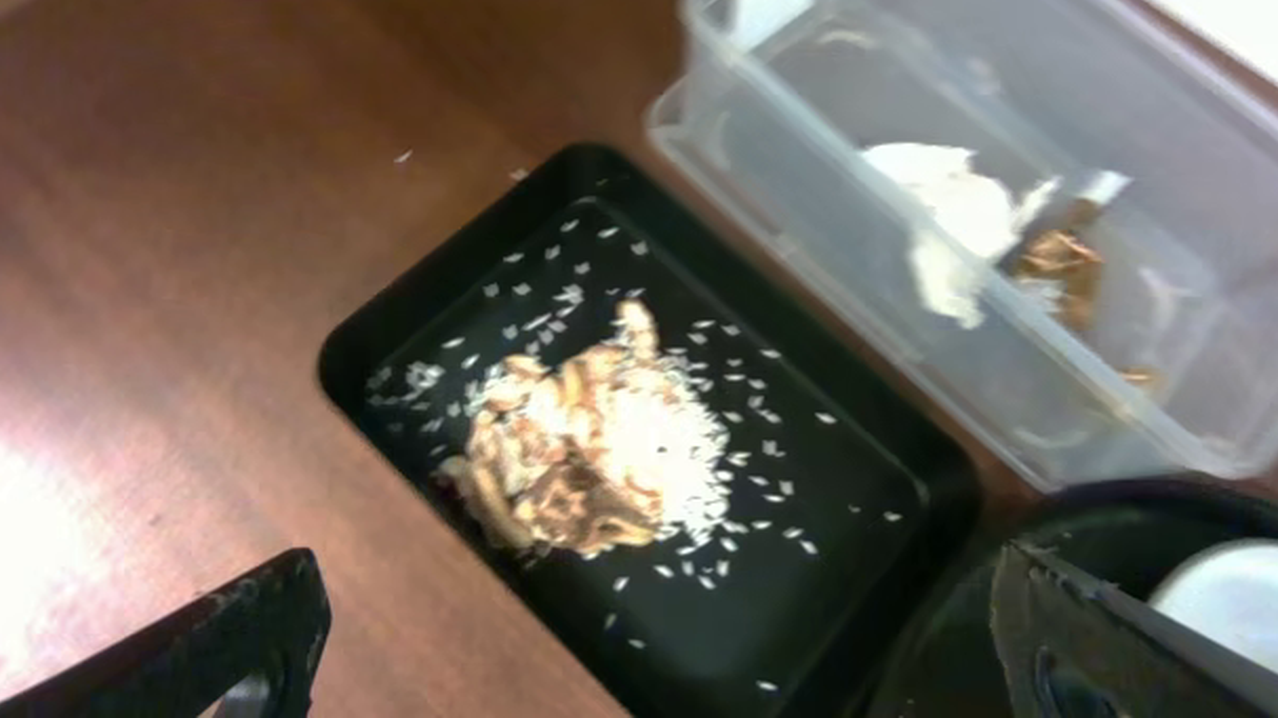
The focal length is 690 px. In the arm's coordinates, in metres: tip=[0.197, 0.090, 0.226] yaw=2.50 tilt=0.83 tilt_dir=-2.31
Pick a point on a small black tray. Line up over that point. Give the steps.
Small black tray: at (801, 615)
Going straight down, the gripper lands at: (602, 595)
Offset right in the picture ≈ 0.095 m
Offset up in the picture ≈ -0.007 m
Picture right, in the arm's axes = (cos(yaw), sin(yaw)) = (cos(2.50), sin(2.50)) = (-0.801, 0.598)
Picture up, in the arm's axes = (-sin(yaw), cos(yaw)) = (-0.598, -0.801)
Move = offset right × picture right + offset up × picture up = 0.095 × (-0.801, 0.598) + (-0.007) × (-0.598, -0.801) = (-0.072, 0.062) m
Goal = tip + move = (0.197, 0.090) + (-0.072, 0.062) = (0.125, 0.152) m
Distance to move = √((-0.072)² + 0.062²) = 0.095 m
Lined up already (within 0.02 m)? 0.095 ≥ 0.02, so no
